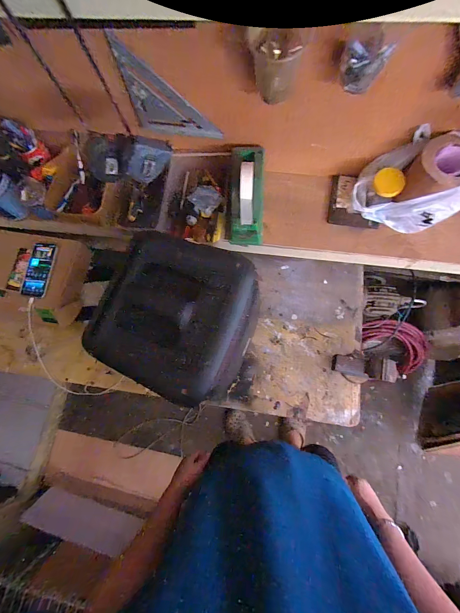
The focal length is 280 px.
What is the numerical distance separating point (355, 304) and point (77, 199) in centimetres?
80.4

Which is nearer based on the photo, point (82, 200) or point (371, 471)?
point (82, 200)

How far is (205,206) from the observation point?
2.176ft

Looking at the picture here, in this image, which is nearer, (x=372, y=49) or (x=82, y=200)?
(x=372, y=49)

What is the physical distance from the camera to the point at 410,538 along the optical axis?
1.16 metres

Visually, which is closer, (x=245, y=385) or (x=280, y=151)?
(x=280, y=151)

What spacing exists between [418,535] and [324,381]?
3.408 ft

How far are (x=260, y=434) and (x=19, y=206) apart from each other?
1.27 metres

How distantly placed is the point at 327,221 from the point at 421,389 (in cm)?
108.7

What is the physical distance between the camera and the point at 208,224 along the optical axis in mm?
671

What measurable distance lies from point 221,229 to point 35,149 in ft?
1.73

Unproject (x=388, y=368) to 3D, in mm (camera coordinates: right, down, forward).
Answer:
(367, 144, 642)

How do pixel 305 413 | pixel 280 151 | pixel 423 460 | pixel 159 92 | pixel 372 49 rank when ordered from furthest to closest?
pixel 423 460, pixel 305 413, pixel 280 151, pixel 159 92, pixel 372 49

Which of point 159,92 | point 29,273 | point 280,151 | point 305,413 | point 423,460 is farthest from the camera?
point 423,460

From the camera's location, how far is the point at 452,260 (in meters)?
0.69

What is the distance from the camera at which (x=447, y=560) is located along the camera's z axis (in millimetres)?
1119

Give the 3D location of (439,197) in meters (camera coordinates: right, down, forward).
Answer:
(0.408, -0.213, 0.538)

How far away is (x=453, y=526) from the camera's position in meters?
1.16

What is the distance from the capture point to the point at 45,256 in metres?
0.78

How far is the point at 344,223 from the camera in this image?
0.67 metres

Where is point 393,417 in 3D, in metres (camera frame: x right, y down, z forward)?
(0.761, 0.518, 1.293)

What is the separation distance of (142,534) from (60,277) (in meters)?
0.67

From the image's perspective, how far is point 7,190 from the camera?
0.70 m
